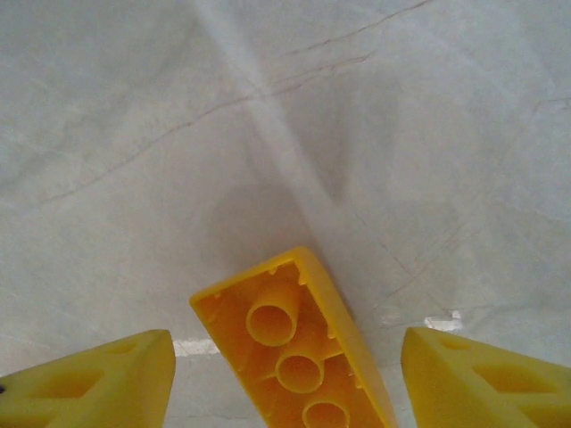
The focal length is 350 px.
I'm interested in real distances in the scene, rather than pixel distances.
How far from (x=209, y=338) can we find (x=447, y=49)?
4.35 inches

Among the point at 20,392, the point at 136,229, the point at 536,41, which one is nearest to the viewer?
the point at 20,392

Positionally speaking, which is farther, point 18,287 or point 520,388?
point 18,287

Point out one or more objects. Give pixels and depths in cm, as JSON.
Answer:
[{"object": "yellow brick", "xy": [294, 349], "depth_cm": 8.7}]

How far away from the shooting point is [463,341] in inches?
3.14

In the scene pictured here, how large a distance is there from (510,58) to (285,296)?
0.08m

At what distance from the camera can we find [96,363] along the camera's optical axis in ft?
0.23

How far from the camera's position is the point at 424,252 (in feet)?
0.33

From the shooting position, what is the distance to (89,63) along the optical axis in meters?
0.10

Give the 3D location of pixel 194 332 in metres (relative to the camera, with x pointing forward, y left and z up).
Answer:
(0.119, 0.030, -0.040)

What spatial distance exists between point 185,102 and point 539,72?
0.297 ft

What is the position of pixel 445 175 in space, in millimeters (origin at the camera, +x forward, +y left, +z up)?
(93, -44, 11)

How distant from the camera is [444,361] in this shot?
2.81 inches

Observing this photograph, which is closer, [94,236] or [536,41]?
[536,41]

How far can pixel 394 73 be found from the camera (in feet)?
0.29

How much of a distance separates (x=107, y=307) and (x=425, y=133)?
116mm

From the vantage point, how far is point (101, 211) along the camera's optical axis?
112 millimetres

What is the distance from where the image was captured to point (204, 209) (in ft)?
0.35
